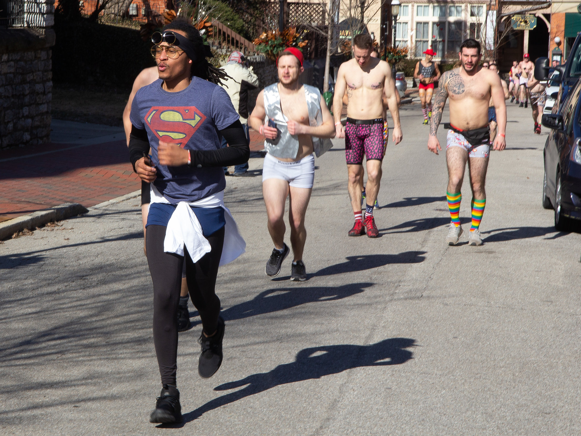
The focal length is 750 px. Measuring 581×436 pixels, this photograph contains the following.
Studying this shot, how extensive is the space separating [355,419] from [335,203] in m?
6.35

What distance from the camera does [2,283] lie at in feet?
20.7

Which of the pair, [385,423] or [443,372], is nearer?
[385,423]

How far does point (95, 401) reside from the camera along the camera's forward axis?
4009 millimetres

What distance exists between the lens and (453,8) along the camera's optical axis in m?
46.4

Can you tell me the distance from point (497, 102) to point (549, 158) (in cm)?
210

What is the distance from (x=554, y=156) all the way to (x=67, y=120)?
12.8 meters

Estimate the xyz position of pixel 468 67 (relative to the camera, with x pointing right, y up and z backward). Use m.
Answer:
(1.77, 1.49, -7.45)

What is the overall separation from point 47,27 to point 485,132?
34.2 ft

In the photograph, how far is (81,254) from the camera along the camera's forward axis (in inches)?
289

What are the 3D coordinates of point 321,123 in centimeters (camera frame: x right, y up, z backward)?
(25, 76, -610)

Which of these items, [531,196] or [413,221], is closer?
[413,221]

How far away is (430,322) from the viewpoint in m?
5.31

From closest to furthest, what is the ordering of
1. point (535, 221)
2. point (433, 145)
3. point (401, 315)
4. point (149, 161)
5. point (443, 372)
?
point (149, 161)
point (443, 372)
point (401, 315)
point (433, 145)
point (535, 221)

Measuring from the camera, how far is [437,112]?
7.75 metres

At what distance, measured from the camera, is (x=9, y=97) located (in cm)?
1390

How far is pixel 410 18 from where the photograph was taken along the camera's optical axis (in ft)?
153

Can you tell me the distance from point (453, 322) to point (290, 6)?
28539 millimetres

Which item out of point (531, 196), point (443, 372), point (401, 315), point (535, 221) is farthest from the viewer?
point (531, 196)

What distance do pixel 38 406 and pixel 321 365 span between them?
1.64 meters

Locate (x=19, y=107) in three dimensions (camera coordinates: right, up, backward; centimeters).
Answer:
(-513, 209, -1417)

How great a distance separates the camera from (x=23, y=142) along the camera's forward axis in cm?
1430
